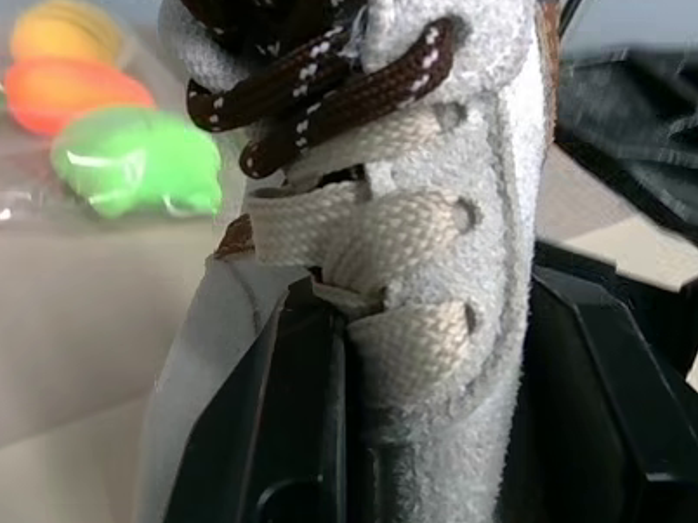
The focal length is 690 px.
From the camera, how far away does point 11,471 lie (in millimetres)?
253

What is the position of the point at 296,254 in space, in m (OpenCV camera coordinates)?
(-0.006, -0.001, 0.078)

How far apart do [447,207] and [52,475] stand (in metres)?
0.238

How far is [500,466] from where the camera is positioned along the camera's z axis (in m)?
0.075

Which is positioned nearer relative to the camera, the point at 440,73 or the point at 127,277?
the point at 440,73

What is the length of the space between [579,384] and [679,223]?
28 millimetres

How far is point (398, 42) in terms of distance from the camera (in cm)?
6.6

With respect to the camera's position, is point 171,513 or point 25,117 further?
point 25,117

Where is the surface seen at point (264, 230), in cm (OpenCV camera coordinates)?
(-1.0, -0.4, 7.9)

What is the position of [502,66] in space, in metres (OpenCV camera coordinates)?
(0.015, -0.019, 0.068)

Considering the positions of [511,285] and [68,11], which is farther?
[68,11]

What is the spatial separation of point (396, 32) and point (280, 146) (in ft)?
0.058

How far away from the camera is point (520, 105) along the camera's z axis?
70 millimetres

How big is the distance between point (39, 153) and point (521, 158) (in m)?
0.366

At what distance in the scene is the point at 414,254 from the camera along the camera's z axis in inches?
2.70

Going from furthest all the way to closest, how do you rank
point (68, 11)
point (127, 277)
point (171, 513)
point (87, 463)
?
1. point (68, 11)
2. point (127, 277)
3. point (87, 463)
4. point (171, 513)

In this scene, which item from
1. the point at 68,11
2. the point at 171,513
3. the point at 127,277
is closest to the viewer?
the point at 171,513

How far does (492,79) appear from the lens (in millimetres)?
68

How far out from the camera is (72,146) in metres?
0.368

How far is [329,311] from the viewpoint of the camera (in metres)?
0.076

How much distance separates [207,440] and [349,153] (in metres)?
0.031

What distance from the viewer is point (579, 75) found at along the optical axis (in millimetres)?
86
